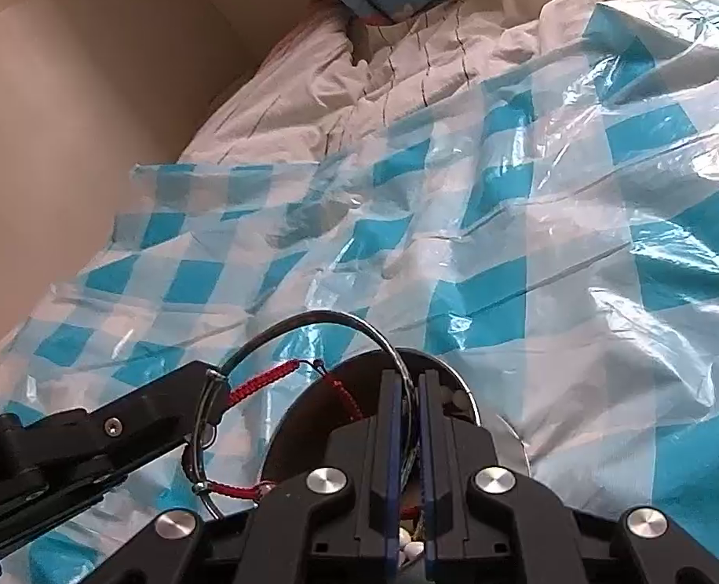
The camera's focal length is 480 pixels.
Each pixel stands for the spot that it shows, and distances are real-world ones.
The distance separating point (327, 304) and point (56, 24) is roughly 95.3 cm.
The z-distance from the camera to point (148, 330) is 45.2 cm.
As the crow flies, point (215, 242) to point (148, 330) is 12.6 cm.
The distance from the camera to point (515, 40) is 47.9 cm.
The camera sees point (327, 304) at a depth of 33.9 cm.
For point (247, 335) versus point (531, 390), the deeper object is point (247, 335).
